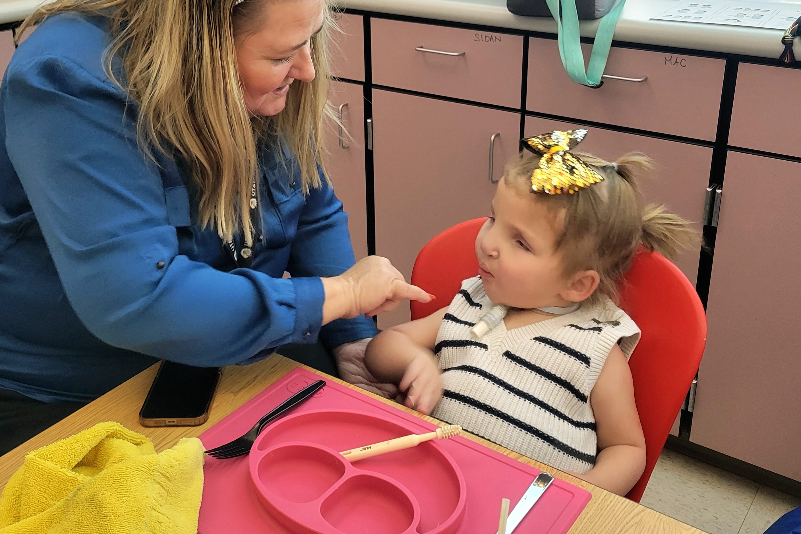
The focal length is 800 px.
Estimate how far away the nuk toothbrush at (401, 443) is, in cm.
77.9
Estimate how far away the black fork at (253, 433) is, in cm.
83.0
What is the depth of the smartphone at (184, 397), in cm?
89.0
